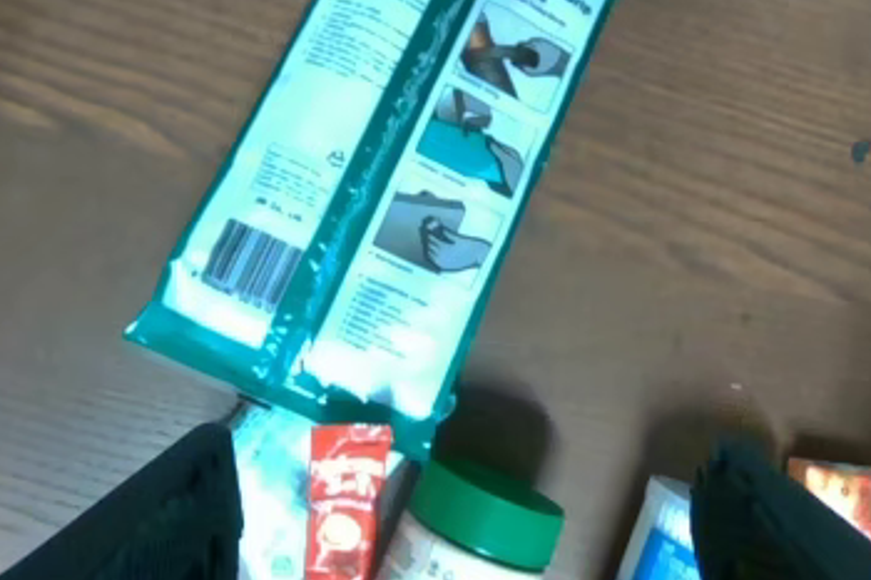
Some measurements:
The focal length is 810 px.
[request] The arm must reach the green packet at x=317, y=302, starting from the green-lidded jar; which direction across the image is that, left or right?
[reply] Left
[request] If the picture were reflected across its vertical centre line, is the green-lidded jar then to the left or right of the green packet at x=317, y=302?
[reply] Left
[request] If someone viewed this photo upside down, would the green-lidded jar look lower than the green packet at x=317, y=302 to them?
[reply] No
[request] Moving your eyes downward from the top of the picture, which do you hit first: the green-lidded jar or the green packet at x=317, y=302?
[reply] The green packet
